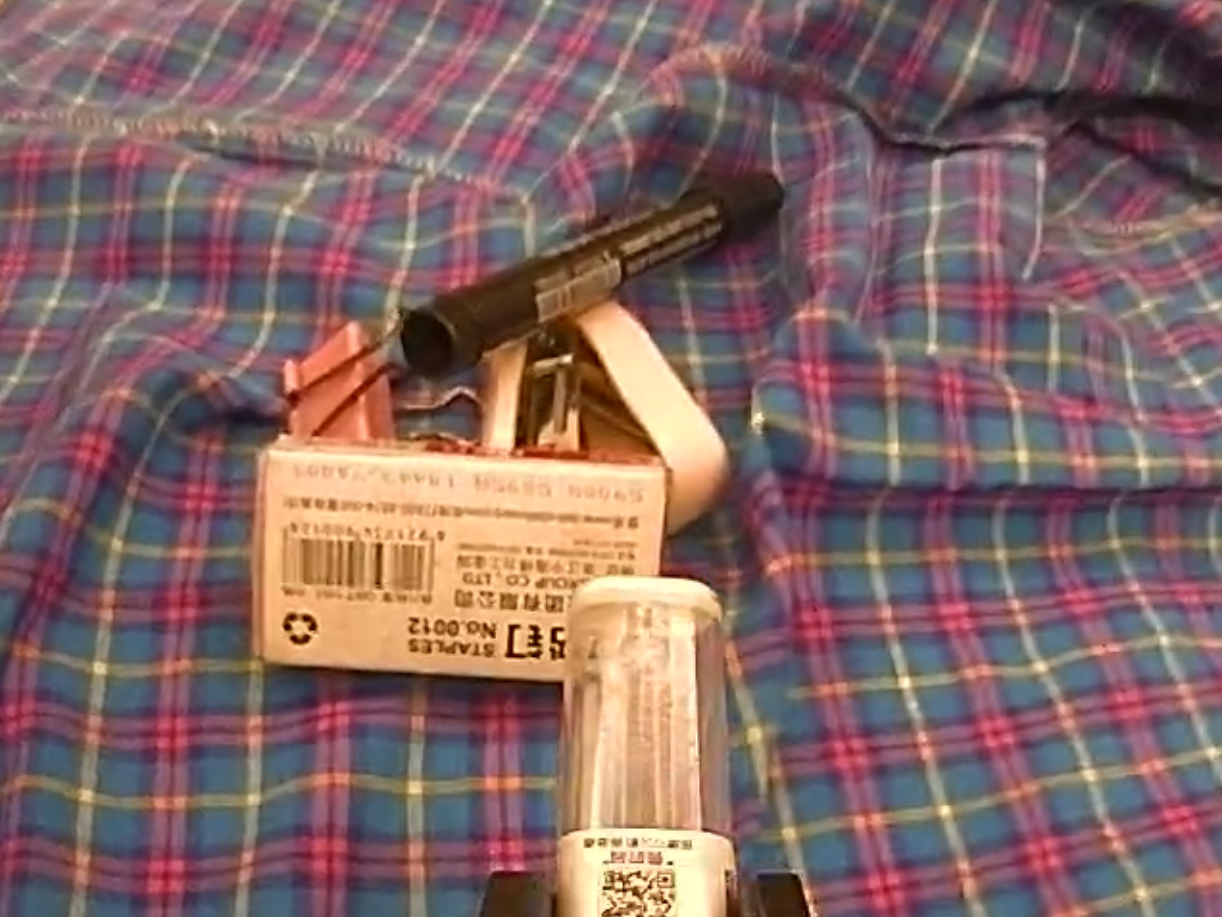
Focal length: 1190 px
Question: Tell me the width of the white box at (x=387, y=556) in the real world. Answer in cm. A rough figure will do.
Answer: About 4 cm across.

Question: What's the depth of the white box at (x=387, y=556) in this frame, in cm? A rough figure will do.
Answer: Around 19 cm.

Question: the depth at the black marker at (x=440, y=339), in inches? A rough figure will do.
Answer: Looks like 8 in.

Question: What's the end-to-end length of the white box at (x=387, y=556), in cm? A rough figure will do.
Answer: About 6 cm.

